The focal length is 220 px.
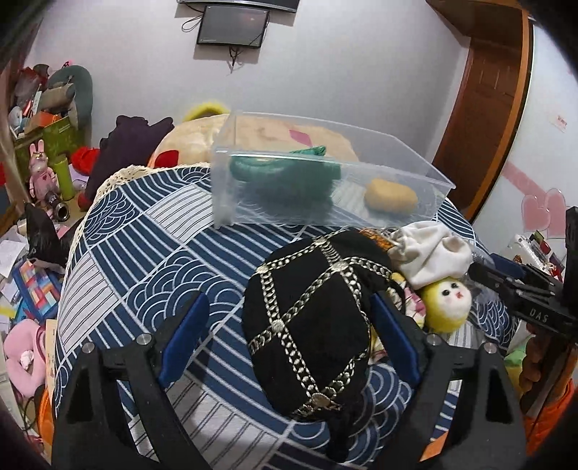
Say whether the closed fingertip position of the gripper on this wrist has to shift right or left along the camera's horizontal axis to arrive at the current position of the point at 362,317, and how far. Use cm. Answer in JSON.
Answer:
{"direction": "right", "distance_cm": 3.6}

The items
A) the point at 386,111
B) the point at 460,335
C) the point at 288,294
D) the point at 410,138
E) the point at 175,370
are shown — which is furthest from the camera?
the point at 410,138

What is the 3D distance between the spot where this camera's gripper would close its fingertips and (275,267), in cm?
1.7

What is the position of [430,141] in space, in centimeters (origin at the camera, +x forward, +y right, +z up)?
(185.0, 149.3, 97.4)

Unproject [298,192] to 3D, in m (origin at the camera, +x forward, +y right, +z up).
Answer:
(0.188, 0.008, 0.035)

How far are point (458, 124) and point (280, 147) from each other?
89.55 inches

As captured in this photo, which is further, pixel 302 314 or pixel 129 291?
pixel 129 291

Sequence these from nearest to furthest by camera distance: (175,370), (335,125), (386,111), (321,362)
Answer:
(175,370)
(321,362)
(335,125)
(386,111)

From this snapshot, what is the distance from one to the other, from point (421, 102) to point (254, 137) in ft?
6.792

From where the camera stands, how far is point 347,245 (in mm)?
136

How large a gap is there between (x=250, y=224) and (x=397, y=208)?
6.02 inches

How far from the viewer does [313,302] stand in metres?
0.108

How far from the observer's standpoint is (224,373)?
0.113 meters

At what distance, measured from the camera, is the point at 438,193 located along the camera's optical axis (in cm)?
20.3

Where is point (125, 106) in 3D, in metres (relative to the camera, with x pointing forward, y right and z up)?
(1.003, -1.099, 0.851)

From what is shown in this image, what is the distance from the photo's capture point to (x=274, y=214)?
0.205 metres

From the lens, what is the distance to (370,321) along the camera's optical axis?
10.2 centimetres

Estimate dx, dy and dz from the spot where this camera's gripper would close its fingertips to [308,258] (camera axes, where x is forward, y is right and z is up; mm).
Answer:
(0, 11, 20)

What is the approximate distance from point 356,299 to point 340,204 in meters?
0.118

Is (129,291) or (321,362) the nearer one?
(321,362)

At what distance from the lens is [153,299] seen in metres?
0.138

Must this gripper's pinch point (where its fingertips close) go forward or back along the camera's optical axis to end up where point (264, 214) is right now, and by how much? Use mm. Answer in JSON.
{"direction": "forward", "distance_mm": 73}

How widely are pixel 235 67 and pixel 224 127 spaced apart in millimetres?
1342

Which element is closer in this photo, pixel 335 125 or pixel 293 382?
pixel 293 382

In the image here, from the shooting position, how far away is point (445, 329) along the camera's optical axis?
0.132 metres

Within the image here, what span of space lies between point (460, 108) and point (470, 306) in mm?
2411

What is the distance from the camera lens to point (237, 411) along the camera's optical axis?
9.6cm
